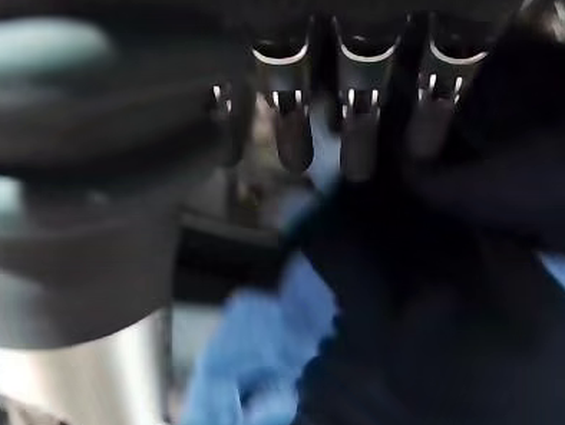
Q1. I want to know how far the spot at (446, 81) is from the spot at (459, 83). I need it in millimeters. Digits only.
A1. 4

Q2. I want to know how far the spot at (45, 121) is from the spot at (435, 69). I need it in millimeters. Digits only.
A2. 92

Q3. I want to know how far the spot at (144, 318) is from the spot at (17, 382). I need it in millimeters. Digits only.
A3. 21

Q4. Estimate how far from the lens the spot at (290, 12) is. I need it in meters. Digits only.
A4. 0.077

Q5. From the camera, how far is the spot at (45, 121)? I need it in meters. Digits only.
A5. 0.050

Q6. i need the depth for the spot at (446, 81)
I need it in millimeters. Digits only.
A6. 119

